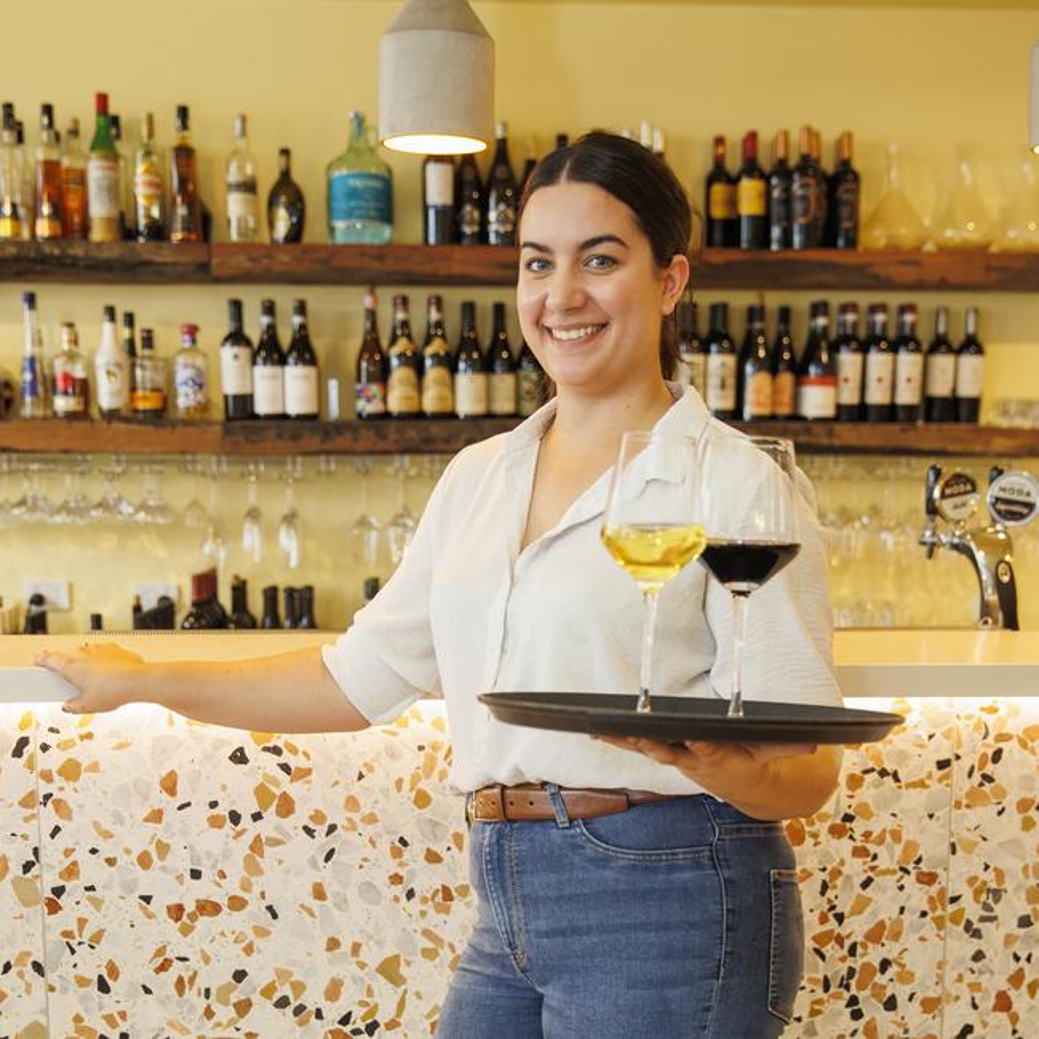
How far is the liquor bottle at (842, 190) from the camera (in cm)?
353.3
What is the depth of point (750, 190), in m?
3.498
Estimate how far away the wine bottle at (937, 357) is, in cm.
359.8
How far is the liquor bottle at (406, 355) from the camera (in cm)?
344.5
